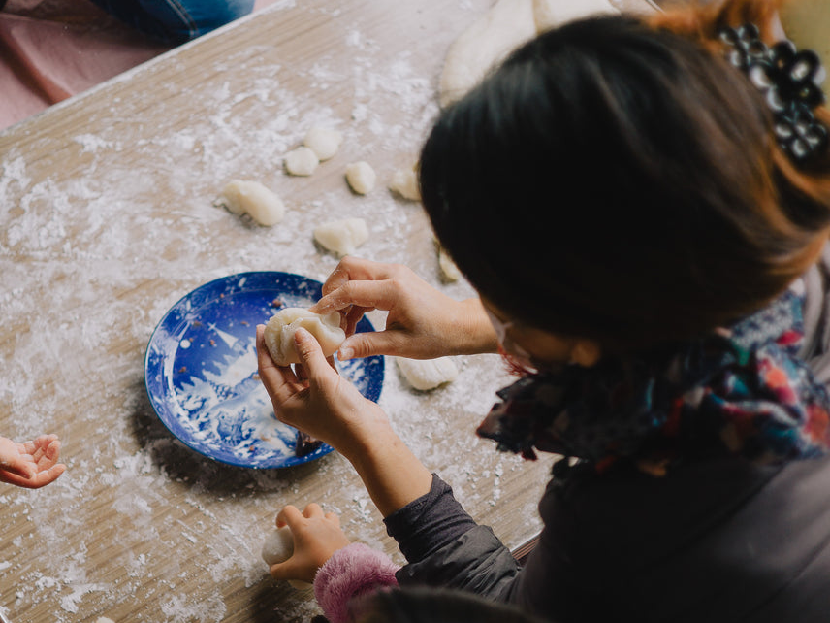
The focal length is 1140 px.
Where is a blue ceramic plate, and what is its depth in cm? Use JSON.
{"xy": [228, 370], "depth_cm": 106.1}
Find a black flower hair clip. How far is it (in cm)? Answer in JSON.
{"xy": [782, 87], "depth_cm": 66.1}
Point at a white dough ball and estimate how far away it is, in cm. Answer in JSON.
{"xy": [518, 21], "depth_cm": 124.6}
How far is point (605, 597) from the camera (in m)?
0.760
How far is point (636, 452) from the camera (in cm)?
72.7
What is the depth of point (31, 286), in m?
1.091
